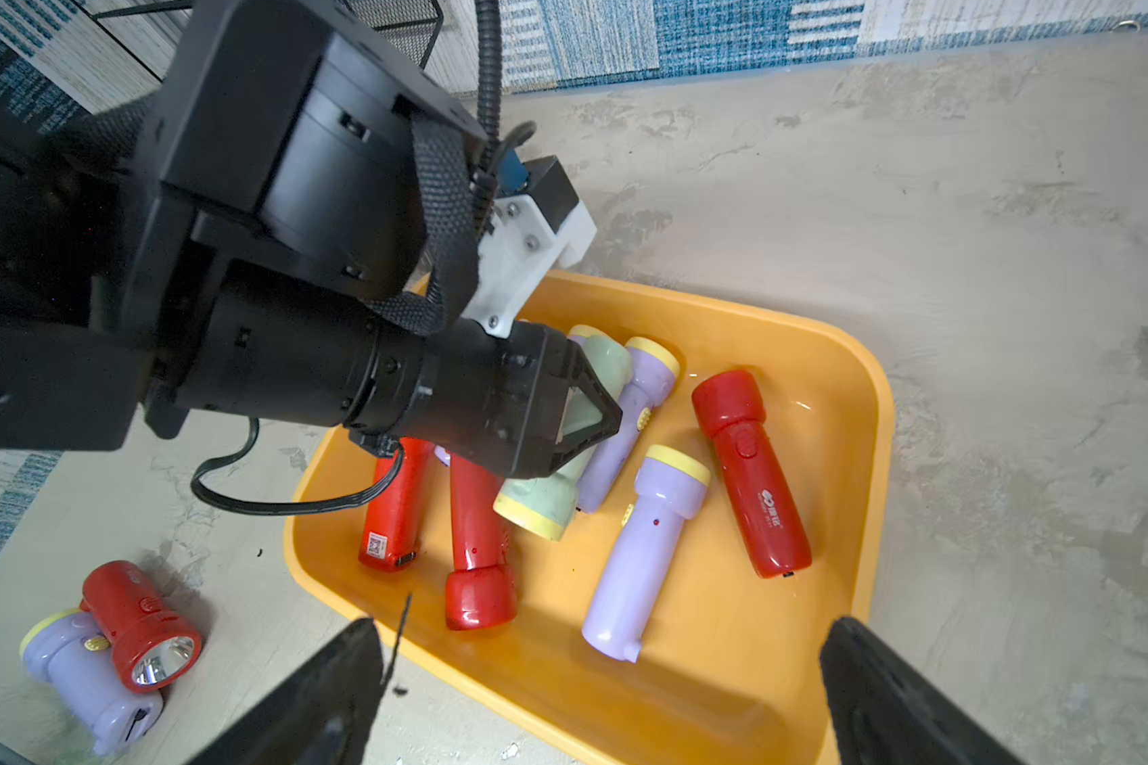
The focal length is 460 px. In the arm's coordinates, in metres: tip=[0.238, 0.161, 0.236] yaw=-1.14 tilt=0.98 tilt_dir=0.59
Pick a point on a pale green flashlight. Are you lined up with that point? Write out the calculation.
Pale green flashlight: at (560, 496)
Going straight down, the gripper lands at: (692, 655)
Error right in the picture ≈ -0.068 m
Error up in the picture ≈ 0.080 m
Picture right, in the arm's axes = (cos(yaw), sin(yaw)) = (cos(-1.14), sin(-1.14)) = (0.418, -0.909)
Picture up, in the arm's axes = (-sin(yaw), cos(yaw)) = (0.909, 0.418)
Move = error right × picture right + error up × picture up = -0.068 × (0.418, -0.909) + 0.080 × (0.909, 0.418) = (0.044, 0.095) m
Target = tip + move = (0.238, 0.161) + (0.044, 0.095) = (0.282, 0.256) m
Distance to move = √(0.044² + 0.095²) = 0.105 m
Lined up (within 0.02 m)? 0.105 ≥ 0.02, so no
